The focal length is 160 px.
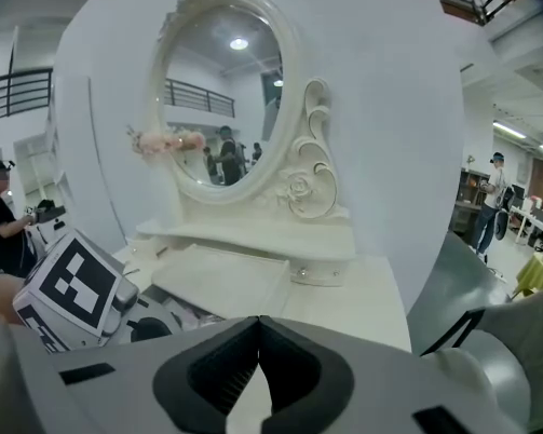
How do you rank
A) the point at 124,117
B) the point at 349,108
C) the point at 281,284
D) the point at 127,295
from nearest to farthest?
the point at 127,295, the point at 281,284, the point at 349,108, the point at 124,117

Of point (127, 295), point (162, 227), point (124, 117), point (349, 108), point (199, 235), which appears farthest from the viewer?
point (124, 117)

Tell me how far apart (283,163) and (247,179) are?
106mm

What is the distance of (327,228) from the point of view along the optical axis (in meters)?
0.377

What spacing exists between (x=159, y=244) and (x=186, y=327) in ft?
1.238

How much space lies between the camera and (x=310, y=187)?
1.193ft

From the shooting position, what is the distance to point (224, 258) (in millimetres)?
315

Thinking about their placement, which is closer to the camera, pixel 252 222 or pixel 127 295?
pixel 127 295

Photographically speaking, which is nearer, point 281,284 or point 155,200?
point 281,284

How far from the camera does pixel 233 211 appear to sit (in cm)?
46.8

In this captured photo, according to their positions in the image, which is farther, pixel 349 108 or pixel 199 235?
pixel 199 235

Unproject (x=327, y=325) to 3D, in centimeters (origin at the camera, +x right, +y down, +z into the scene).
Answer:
(9.5, 17.5, 22.8)

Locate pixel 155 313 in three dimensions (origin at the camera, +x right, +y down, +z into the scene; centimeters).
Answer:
(-13.1, 10.7, 13.9)

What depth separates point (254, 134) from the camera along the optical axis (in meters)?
0.417

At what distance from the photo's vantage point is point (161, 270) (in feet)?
0.913

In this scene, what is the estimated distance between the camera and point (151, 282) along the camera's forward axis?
0.254m

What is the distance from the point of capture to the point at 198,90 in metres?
0.438

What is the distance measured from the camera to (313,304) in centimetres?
27.3

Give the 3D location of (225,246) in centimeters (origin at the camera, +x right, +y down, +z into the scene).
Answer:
(-11.6, 7.3, 39.2)

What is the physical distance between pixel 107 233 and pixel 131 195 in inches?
17.60

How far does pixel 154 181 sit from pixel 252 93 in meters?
0.378

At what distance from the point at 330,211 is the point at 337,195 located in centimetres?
3.8

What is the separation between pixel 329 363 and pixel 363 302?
0.282m
